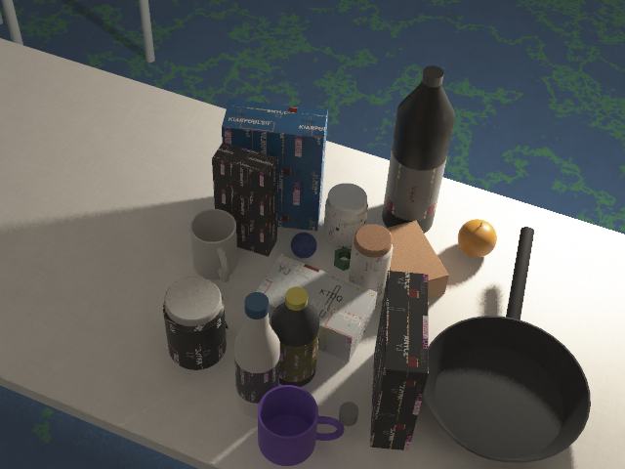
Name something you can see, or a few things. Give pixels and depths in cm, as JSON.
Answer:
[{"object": "mug", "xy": [217, 253], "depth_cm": 136.7}]

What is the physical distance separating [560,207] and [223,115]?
1.147 meters

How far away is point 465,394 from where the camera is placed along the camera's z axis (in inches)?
50.70

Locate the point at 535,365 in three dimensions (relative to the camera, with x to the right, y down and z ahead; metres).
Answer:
(0.332, 0.196, 1.325)

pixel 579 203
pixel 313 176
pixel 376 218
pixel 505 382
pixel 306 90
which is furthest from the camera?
pixel 306 90

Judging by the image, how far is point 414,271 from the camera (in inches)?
54.30

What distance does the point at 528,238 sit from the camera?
4.603 ft

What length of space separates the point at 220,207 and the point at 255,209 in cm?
6.3

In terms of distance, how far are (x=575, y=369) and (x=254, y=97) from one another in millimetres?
1631

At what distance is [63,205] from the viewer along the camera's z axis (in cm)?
150.6

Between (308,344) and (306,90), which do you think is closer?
(308,344)

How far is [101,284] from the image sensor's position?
4.585ft

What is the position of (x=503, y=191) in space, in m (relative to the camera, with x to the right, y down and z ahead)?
(0.529, -0.118, 2.466)

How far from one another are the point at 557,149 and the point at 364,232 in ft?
4.748

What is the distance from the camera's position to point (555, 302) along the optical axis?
1412 mm

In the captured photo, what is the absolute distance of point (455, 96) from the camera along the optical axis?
2.732 metres

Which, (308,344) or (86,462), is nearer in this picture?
(308,344)

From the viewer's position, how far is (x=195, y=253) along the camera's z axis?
1384mm
